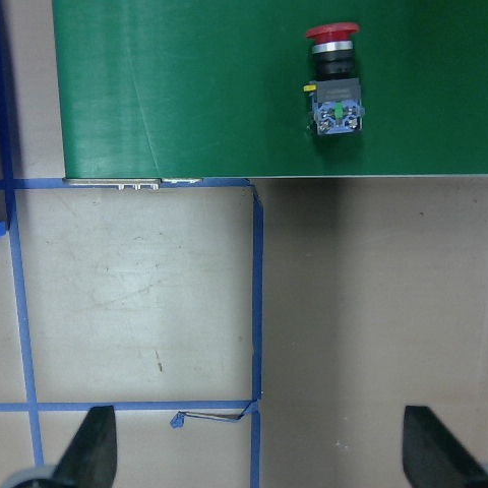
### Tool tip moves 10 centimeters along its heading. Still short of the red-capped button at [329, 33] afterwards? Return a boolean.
True

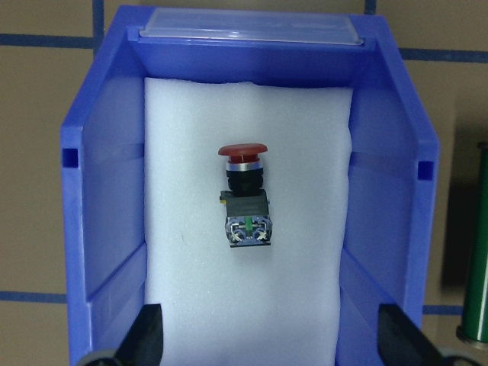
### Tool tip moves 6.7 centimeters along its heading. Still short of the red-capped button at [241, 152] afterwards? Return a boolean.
True

